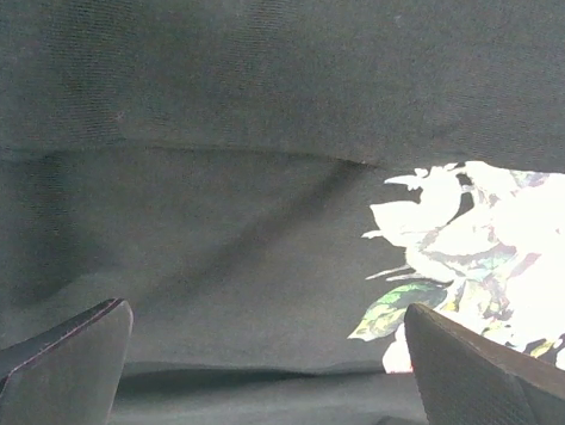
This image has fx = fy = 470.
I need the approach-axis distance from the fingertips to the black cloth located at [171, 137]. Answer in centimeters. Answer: approximately 2.9 cm
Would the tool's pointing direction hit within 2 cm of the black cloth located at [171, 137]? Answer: nope
